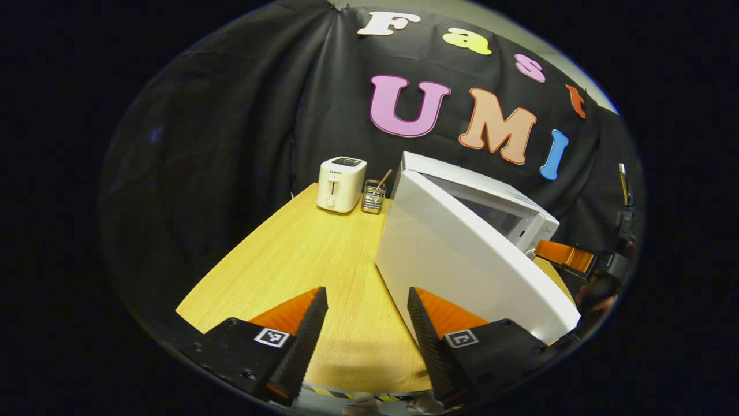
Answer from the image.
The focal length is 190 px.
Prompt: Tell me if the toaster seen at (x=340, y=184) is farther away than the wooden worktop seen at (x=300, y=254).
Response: yes

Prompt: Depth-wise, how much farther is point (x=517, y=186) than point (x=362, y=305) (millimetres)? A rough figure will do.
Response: 327 mm

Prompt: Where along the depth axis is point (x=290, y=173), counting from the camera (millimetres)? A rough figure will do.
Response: 814 mm

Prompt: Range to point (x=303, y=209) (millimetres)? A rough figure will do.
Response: 574 mm

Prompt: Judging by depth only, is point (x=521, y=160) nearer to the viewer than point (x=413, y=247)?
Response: no

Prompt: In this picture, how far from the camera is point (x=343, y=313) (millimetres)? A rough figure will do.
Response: 277 mm

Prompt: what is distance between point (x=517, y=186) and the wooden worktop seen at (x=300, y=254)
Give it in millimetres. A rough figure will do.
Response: 888 mm

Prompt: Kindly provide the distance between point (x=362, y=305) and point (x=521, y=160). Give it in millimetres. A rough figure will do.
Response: 849 mm

